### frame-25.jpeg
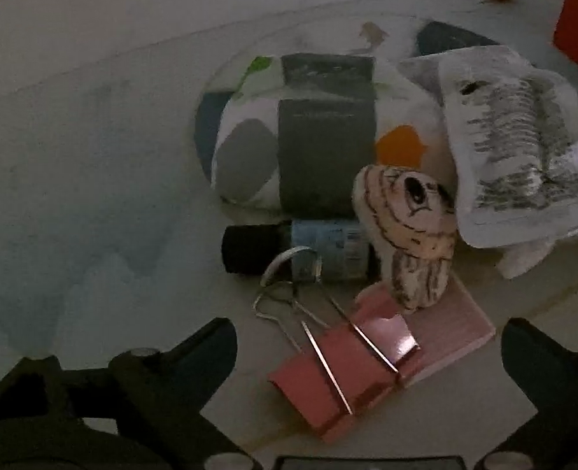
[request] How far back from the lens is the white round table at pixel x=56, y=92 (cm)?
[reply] 31.9 cm
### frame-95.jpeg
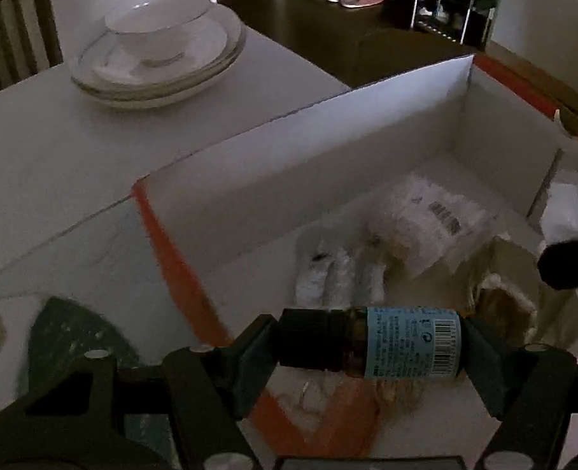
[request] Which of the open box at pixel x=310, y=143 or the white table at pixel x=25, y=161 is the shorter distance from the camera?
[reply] the open box
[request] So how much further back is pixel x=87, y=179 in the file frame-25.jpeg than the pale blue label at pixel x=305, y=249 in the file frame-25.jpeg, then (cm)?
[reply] 7.3 cm
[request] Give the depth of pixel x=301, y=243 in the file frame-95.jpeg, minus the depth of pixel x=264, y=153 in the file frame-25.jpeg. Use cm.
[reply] 15.4 cm
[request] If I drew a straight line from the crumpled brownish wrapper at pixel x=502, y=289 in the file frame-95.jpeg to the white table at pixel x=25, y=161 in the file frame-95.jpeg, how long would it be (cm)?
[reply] 44.9 cm
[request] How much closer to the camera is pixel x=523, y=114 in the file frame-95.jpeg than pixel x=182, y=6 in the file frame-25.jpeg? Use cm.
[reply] 6.0 cm
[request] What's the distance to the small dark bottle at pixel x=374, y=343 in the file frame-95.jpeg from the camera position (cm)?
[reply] 12.5 cm
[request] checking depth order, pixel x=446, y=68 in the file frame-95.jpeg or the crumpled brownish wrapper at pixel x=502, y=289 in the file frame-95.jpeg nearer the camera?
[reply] the crumpled brownish wrapper at pixel x=502, y=289 in the file frame-95.jpeg
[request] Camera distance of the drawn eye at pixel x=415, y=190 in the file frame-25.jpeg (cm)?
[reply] 17.4 cm
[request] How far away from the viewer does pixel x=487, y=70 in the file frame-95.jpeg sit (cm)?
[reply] 33.9 cm
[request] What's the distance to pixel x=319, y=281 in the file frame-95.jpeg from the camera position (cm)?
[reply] 32.3 cm
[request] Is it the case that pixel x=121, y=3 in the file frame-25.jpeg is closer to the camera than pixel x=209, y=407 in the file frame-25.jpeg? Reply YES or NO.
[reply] NO
